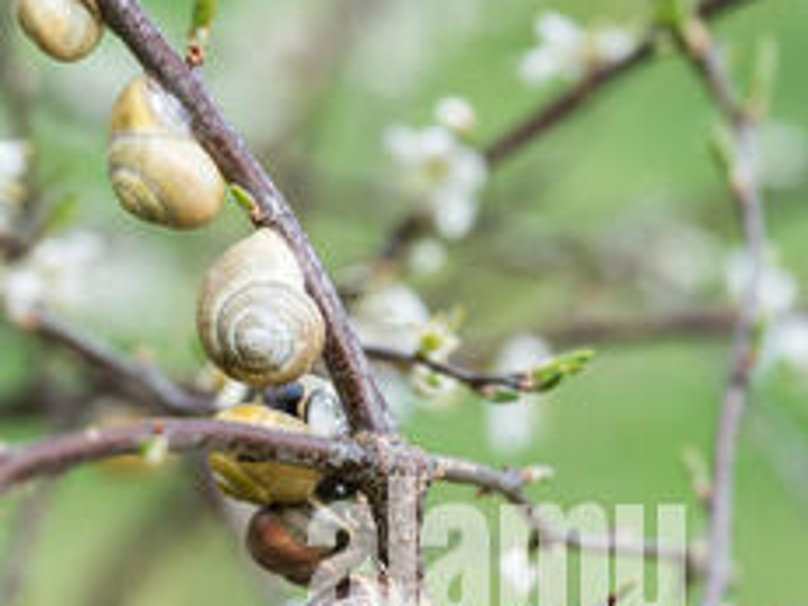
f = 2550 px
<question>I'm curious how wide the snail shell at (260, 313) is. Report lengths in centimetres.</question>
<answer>about 1.9 centimeters</answer>
